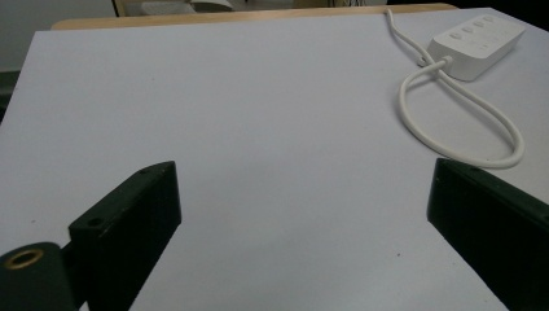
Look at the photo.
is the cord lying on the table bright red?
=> no, the cord on the table is white.
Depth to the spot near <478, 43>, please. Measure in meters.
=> 0.358m
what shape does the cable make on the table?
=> a rounded loop
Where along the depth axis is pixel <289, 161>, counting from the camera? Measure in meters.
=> 0.232m
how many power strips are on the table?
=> one
